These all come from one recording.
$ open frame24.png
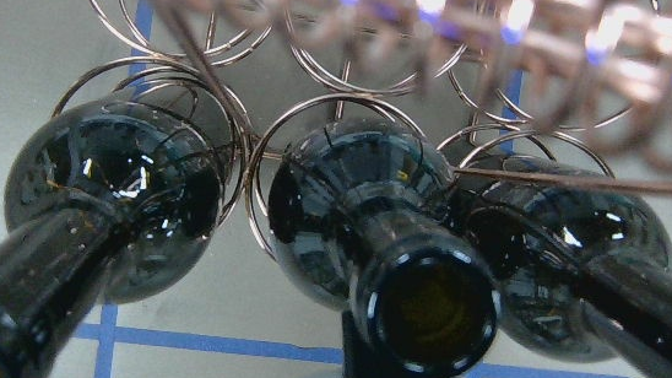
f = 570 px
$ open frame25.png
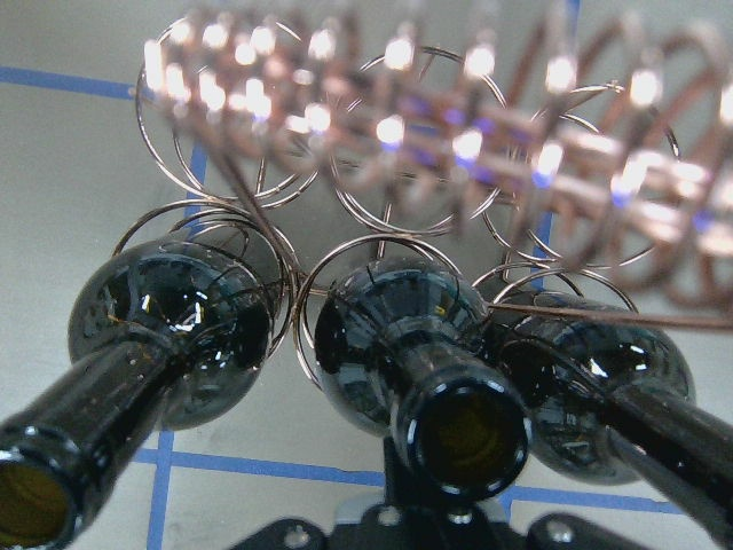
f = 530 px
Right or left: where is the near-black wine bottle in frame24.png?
right
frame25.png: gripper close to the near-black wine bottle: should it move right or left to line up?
right
